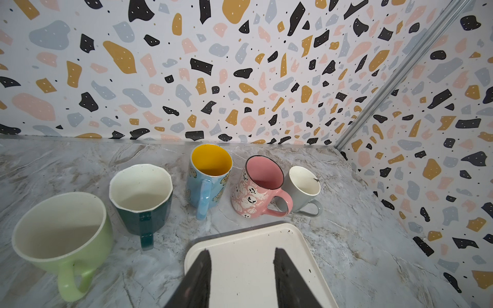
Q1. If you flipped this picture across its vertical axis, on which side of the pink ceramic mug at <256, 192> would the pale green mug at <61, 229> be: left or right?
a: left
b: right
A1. b

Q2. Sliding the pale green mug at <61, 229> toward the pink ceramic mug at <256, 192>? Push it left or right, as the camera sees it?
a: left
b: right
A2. b

